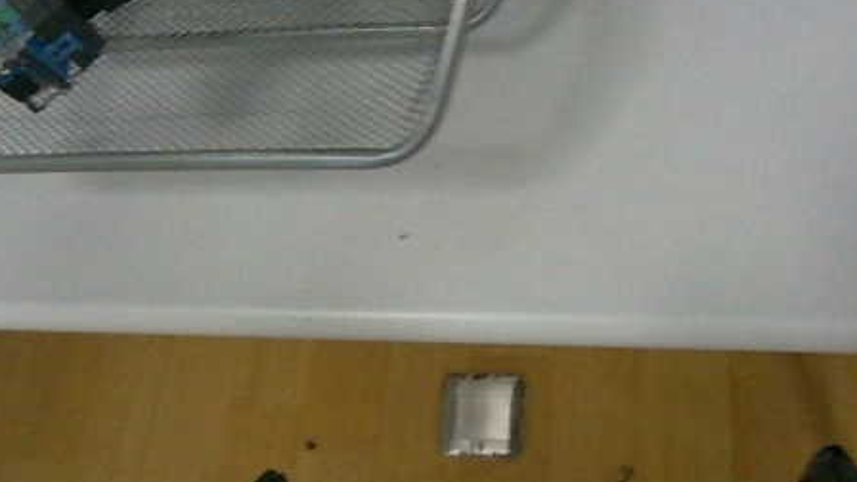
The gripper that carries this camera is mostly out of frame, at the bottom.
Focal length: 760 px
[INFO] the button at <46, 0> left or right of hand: left
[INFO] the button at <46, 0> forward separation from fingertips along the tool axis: 8.6 in
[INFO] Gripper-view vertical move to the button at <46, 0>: up
